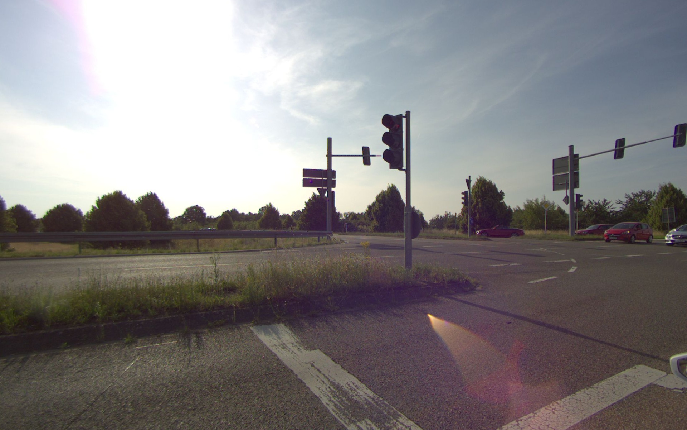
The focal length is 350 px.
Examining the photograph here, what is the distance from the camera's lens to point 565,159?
94.7ft

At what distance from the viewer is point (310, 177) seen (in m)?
26.0

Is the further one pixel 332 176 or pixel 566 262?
pixel 332 176

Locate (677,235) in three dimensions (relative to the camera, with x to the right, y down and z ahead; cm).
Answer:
(2107, 107, 2238)

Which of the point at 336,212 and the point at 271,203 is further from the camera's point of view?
the point at 271,203

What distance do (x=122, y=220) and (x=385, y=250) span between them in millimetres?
33014

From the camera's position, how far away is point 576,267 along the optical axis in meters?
10.7

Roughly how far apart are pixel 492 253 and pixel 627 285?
19.9 feet

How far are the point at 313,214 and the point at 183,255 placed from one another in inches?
2058

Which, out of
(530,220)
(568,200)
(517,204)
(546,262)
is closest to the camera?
(546,262)

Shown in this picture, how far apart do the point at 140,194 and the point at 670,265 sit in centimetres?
6007

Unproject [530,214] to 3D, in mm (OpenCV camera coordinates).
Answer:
(31913, -562, 60927)

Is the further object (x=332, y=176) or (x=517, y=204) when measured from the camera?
(x=517, y=204)

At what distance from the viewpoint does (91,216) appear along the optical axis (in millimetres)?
35758

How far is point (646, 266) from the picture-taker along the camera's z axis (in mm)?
11235

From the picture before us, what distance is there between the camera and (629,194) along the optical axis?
219 feet

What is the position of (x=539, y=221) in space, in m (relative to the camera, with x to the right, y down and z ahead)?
(32.75, 0.74, 59.80)

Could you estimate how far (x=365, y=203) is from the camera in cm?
7085

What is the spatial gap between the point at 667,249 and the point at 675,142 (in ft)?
30.5

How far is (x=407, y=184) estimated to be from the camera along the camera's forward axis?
7.88 meters

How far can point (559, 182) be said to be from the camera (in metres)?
30.1

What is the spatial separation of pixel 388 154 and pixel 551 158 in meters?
28.5

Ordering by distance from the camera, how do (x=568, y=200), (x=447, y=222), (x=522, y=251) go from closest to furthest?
(x=522, y=251) → (x=568, y=200) → (x=447, y=222)
